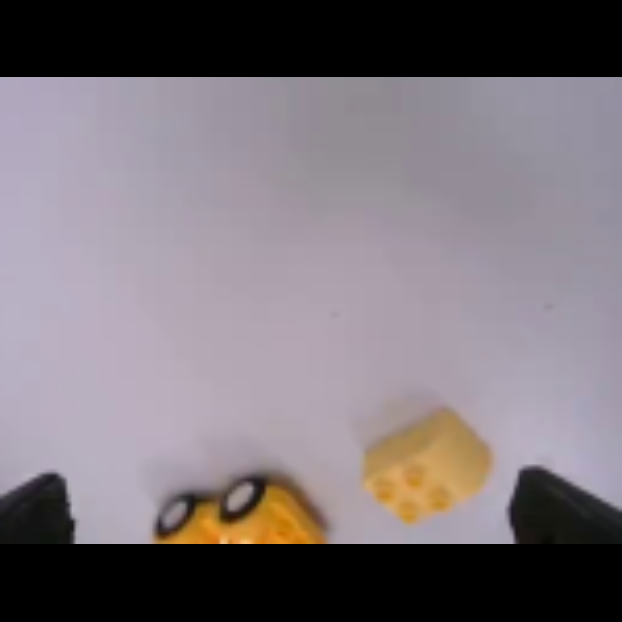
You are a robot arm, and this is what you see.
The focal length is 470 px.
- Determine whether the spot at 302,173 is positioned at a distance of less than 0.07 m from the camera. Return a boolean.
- False
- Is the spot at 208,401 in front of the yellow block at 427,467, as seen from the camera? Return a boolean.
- False
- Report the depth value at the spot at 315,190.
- ~0.168 m
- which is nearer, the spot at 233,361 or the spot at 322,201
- The spot at 322,201
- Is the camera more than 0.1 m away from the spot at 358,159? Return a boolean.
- True
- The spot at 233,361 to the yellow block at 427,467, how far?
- ~0.095 m
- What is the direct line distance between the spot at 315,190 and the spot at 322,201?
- ~0.005 m
